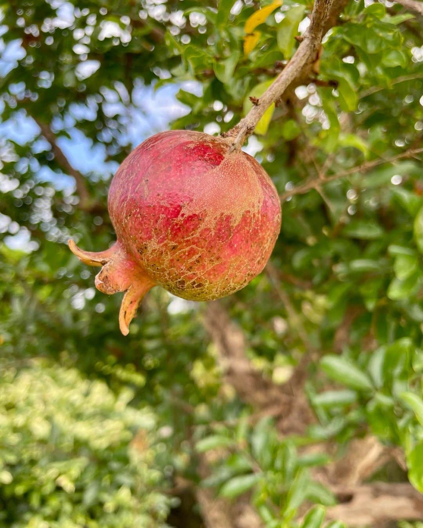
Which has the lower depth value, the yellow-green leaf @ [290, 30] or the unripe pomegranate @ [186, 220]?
the unripe pomegranate
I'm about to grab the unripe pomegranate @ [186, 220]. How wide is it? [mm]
81 millimeters
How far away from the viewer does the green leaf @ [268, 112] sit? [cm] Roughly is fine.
34 centimeters
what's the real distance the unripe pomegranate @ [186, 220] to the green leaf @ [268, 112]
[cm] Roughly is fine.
11 centimeters
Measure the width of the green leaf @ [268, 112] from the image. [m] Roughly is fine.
0.02 meters
